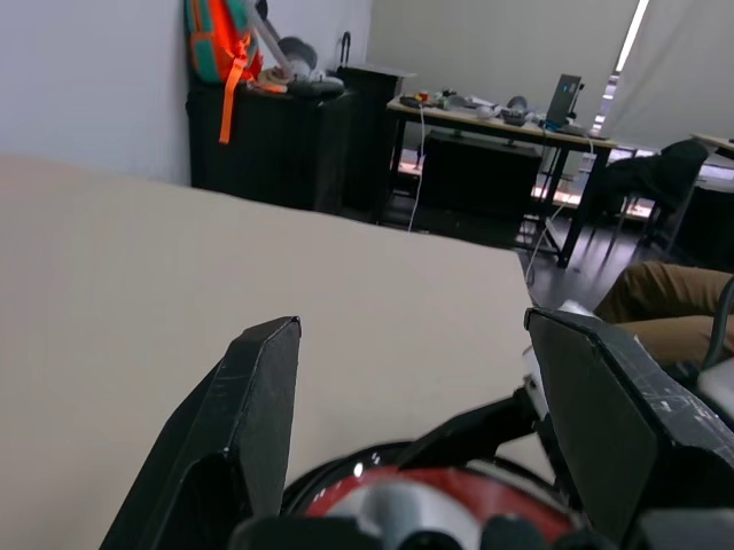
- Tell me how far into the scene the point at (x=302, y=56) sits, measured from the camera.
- Around 1322 millimetres.
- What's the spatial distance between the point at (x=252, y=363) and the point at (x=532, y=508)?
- Around 183 millimetres.
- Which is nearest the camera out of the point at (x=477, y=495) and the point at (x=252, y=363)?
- The point at (x=252, y=363).
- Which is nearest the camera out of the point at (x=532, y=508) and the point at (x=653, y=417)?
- The point at (x=653, y=417).
